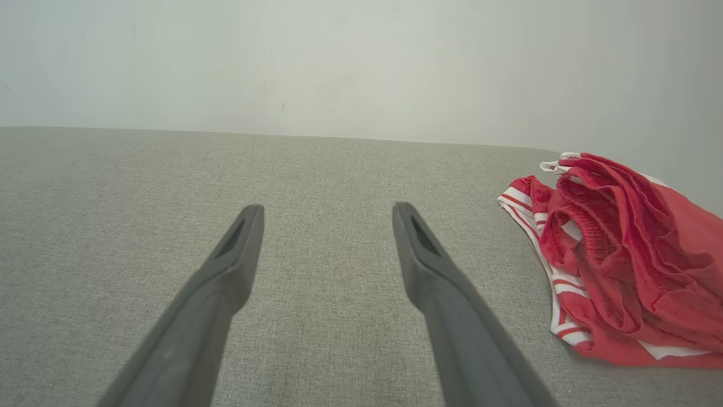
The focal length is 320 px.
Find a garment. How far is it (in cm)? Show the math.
Position in the image: (652, 266)
Endpoints: (625, 364), (633, 170)
Apparent size = √((633 - 625)² + (364 - 170)²) = 194 px
True size ≈ 12.6 cm
Distance from the camera = focal length · true size / apparent size = 320 · 12.6 / 194 = 20.8 cm
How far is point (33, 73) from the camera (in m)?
0.619
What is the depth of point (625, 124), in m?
0.588
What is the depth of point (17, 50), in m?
0.598
